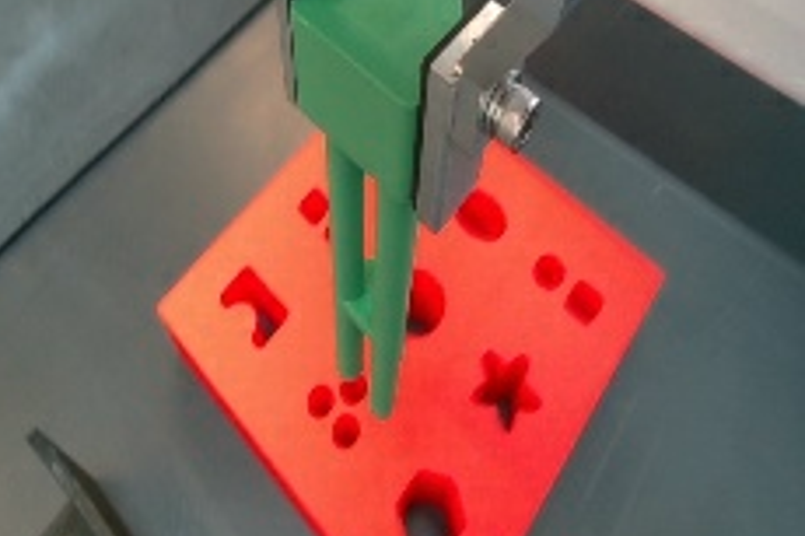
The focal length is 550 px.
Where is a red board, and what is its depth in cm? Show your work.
Pixel: (523, 313)
Endpoints: (294, 496), (576, 199)
Apparent size = √((576 - 294)² + (496 - 199)²) = 410 px
Real size ≈ 23.0 cm
Depth = focal length · real size / apparent size = 550 · 23.0 / 410 = 30.9 cm
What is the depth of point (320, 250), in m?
0.36
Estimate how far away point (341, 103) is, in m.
0.13
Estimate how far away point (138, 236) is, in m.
0.42
